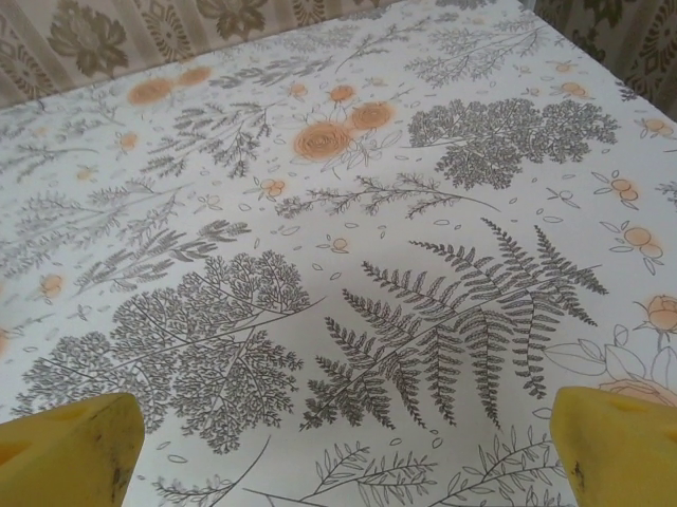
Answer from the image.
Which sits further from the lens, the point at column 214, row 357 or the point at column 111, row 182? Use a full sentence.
Ranking the point at column 111, row 182 and the point at column 214, row 357 by depth, the farther comes out as the point at column 111, row 182.

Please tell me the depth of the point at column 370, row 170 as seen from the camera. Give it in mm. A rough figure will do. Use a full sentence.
The photo places the point at column 370, row 170 at a depth of 267 mm.

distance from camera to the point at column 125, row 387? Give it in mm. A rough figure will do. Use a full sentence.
From where the picture was taken, the point at column 125, row 387 is about 202 mm away.

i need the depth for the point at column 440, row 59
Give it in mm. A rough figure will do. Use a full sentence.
Relative to the camera, the point at column 440, row 59 sits at a depth of 333 mm.

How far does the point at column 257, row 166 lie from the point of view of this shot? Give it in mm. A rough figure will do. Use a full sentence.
The distance between the lens and the point at column 257, row 166 is 285 mm.

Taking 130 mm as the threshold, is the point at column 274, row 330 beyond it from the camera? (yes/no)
Yes

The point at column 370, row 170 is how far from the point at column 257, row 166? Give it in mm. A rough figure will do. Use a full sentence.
In the real scene, the point at column 257, row 166 and the point at column 370, row 170 are separated by 79 mm, point to point.

